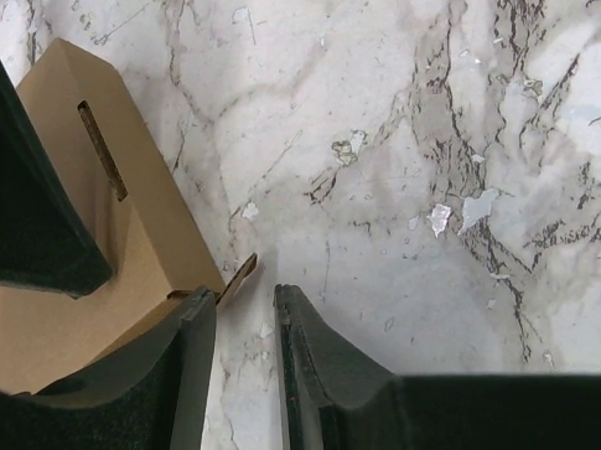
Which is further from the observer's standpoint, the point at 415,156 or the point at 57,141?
the point at 57,141

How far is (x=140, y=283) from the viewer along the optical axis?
0.513 feet

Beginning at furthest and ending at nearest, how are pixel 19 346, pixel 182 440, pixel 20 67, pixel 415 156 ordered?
pixel 20 67 → pixel 19 346 → pixel 415 156 → pixel 182 440

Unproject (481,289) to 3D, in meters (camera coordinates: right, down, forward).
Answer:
(0.051, 0.018, 0.140)

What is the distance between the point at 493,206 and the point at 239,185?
89 millimetres

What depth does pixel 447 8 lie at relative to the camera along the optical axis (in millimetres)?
159

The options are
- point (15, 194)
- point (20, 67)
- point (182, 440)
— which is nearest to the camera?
point (182, 440)

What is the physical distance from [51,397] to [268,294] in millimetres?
108

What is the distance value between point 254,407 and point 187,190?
88 millimetres

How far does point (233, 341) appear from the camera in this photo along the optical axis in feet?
0.571

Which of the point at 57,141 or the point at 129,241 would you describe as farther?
the point at 57,141

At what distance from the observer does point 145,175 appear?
18.3cm

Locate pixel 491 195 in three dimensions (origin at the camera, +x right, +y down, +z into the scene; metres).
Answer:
(0.055, -0.008, 0.144)

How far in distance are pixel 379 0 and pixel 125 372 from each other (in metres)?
0.148

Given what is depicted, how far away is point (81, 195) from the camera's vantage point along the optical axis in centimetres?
17.6

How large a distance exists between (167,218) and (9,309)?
0.076 meters

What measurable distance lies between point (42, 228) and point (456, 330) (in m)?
0.125

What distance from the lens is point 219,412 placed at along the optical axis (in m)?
0.171

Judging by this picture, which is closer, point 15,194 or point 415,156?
point 15,194

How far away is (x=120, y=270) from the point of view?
0.161 meters

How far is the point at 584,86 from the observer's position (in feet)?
0.452

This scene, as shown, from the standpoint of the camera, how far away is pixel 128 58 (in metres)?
0.226

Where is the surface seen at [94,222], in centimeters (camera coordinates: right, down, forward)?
(-7.4, -0.1, 17.1)
